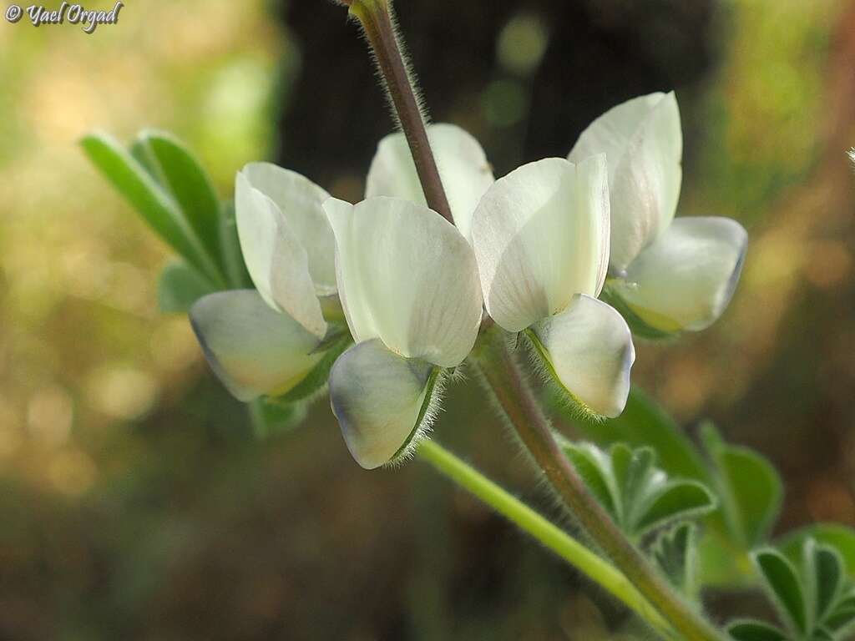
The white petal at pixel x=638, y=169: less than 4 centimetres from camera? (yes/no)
No

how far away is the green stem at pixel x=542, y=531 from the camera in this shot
I'd say 9.9 centimetres.

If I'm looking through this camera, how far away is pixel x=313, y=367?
Roughly 9.9 centimetres.

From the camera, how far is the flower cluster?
The depth is 8.6 centimetres.

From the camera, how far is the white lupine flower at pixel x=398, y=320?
Estimated at 8.9 centimetres.

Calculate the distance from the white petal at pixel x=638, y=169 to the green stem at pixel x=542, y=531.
~2.5 centimetres

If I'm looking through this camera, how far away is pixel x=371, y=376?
Its depth is about 8.7 centimetres.

